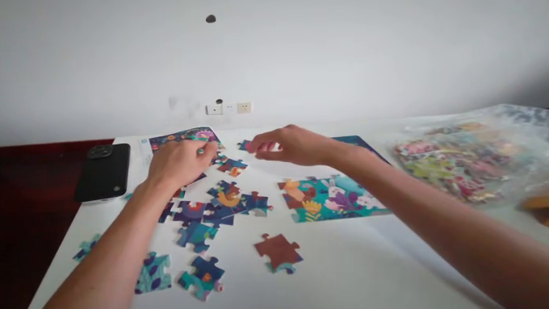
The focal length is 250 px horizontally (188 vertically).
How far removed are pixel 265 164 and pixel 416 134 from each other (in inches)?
13.10

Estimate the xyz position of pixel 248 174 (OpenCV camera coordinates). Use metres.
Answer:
(-0.053, 0.048, 0.482)

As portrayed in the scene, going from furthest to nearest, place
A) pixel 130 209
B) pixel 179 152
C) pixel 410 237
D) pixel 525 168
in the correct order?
pixel 525 168 > pixel 410 237 > pixel 179 152 > pixel 130 209

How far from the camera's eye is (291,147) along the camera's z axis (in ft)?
1.312

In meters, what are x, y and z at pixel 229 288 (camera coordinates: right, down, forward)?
(-0.058, 0.208, 0.323)

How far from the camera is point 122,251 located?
27.0 centimetres

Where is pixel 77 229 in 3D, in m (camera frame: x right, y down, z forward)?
(-0.301, 0.156, 0.346)

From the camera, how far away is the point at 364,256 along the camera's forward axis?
1.267 feet

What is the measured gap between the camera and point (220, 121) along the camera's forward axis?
4.722ft

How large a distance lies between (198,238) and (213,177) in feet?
0.462

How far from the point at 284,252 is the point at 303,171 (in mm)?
190

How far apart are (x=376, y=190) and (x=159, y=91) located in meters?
1.288

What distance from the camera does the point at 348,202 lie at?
1.489 feet

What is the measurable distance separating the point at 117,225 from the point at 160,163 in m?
0.123

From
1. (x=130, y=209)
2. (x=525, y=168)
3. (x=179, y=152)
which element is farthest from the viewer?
(x=525, y=168)

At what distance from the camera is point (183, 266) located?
0.333m

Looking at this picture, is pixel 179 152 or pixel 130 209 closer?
pixel 130 209

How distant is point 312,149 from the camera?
0.380 meters

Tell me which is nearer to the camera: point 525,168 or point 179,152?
point 179,152

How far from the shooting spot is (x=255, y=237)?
38.0cm

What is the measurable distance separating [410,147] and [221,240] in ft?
1.359

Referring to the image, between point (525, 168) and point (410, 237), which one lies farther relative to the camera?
point (525, 168)

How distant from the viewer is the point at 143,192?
326 millimetres
